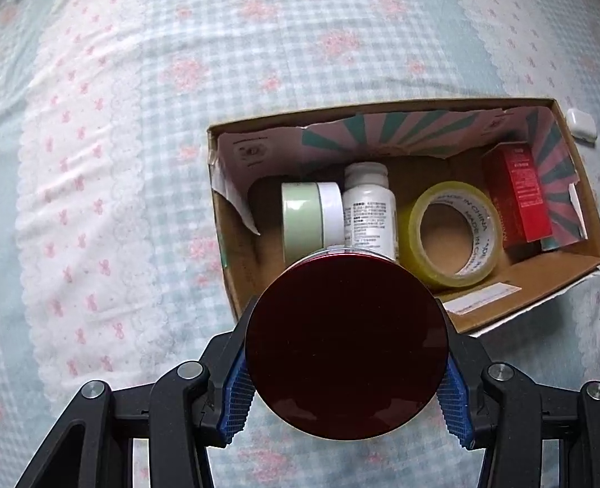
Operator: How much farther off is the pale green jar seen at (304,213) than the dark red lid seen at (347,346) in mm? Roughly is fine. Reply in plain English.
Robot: The pale green jar seen at (304,213) sits deeper in the scene than the dark red lid seen at (347,346), by 170 mm.
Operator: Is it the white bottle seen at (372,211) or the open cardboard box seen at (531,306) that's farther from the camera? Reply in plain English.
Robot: Depth comparison of the white bottle seen at (372,211) and the open cardboard box seen at (531,306): the farther is the white bottle.
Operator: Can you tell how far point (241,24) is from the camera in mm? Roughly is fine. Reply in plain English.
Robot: The range from the camera to point (241,24) is 350 mm.
